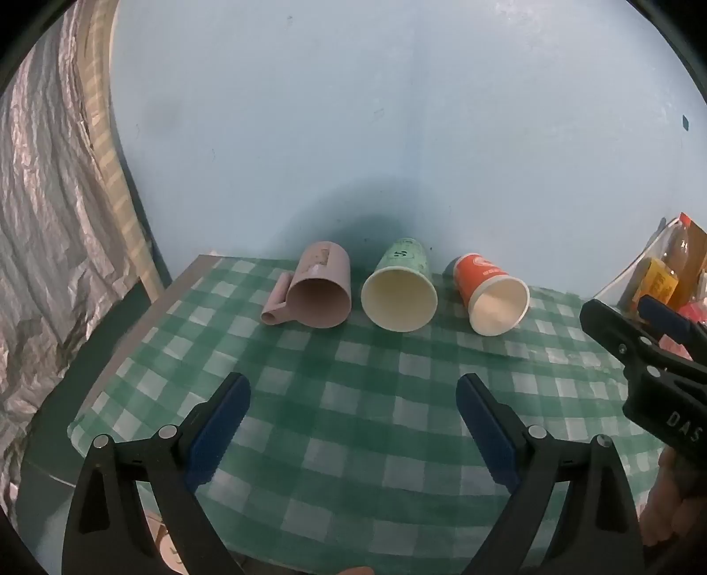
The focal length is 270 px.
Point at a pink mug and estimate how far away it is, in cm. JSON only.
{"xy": [315, 296], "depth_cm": 33.7}
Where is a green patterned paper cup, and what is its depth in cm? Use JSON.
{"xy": [398, 296], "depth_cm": 32.6}
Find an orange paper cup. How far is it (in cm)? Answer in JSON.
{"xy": [497, 300], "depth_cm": 35.0}
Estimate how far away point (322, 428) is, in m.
0.226
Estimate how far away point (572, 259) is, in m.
0.360
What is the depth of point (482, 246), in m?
0.383
